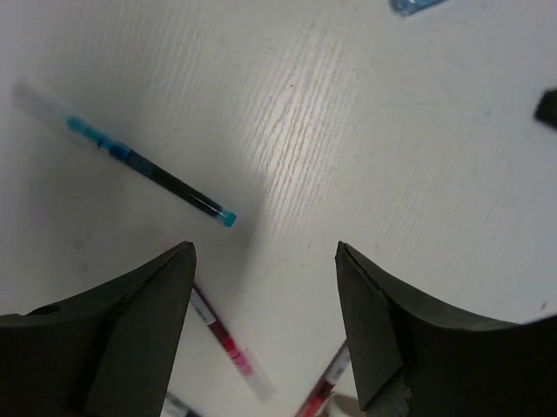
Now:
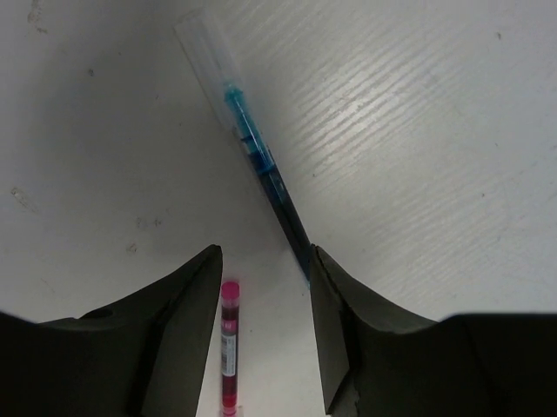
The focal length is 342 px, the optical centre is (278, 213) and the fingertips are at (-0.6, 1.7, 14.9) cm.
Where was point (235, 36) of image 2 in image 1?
[55, 86]
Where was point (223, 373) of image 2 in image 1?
[206, 323]
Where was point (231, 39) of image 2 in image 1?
[53, 89]
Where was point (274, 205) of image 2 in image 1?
[148, 175]
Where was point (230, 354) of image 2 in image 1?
[200, 306]
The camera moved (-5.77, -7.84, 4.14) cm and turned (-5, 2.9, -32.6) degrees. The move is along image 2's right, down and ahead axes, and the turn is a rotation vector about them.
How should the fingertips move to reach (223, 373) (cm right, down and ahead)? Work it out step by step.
Match in image 1: (206, 323)
Lens distortion: small
Corrected for the turn = (206, 323) rotated by (5, -2.9, 32.6) degrees = (150, 234)
Disparity in y = 234 - 373 = -139 px
Pixels from centre = 234 - 213 = 21 px
Depth = (focal length · move down - pixels from centre · move ahead) / disparity = (342 · (-7.84) - 21 · 4.14) / (-139) = (-2681.28 - 86.94) / (-139) = -2768.22 / (-139) = 19.9 cm
Right of the camera = (x - centre x) · depth / focal length = (223 - 278) · 19.9 / 342 = -3.2 cm
Down from the camera = (y - centre y) · depth / focal length = (373 - 213) · 19.9 / 342 = 9.3 cm
From the fingertips = (right, down, depth) - fingertips = (-3.2, 9.3, 19.9) - (-0.6, 1.7, 14.9) = (-2.6, 7.6, 5.0) cm
Is that point where the fingertips would close? no
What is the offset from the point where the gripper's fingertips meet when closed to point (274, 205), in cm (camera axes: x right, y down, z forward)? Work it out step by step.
Match in image 1: (148, 175)
Lens distortion: small
Corrected for the turn = (148, 175) rotated by (5, -2.9, 32.6) degrees = (177, 73)
Disparity in y = 73 - 205 = -132 px
Pixels from centre = 73 - 213 = -140 px
Depth = (focal length · move down - pixels from centre · move ahead) / disparity = (342 · (-7.84) - (-140) · 4.14) / (-132) = (-2681.28 - (-579.6)) / (-132) = -2101.68 / (-132) = 15.9 cm
Right of the camera = (x - centre x) · depth / focal length = (274 - 278) · 15.9 / 342 = -0.2 cm
Down from the camera = (y - centre y) · depth / focal length = (205 - 213) · 15.9 / 342 = -0.4 cm
From the fingertips = (right, down, depth) - fingertips = (-0.2, -0.4, 15.9) - (-0.6, 1.7, 14.9) = (0.4, -2.1, 1.0) cm
Is that point where the fingertips would close? no
